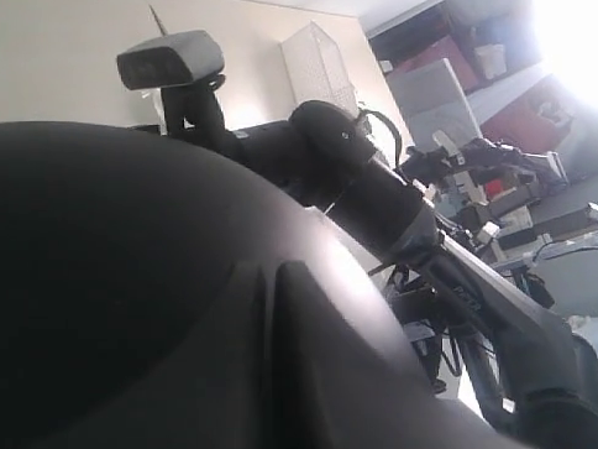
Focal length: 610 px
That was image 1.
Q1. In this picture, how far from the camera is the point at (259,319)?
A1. 0.10 m

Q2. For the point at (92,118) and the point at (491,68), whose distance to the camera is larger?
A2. the point at (491,68)

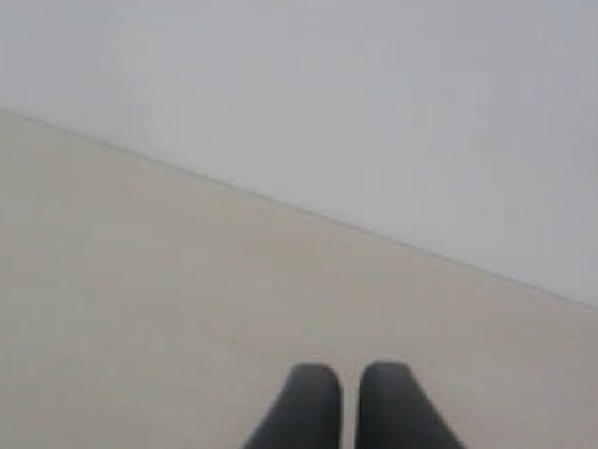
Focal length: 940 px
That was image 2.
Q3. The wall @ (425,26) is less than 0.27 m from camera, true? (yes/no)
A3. no

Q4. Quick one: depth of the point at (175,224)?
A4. 0.64 m

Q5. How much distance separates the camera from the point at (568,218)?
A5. 0.67 m

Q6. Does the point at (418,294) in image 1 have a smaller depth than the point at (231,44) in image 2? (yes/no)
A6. no

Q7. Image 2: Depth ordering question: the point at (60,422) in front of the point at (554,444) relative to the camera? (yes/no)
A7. yes

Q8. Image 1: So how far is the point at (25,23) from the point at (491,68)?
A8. 3.29 m

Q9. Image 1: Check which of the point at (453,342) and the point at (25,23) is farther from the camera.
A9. the point at (453,342)

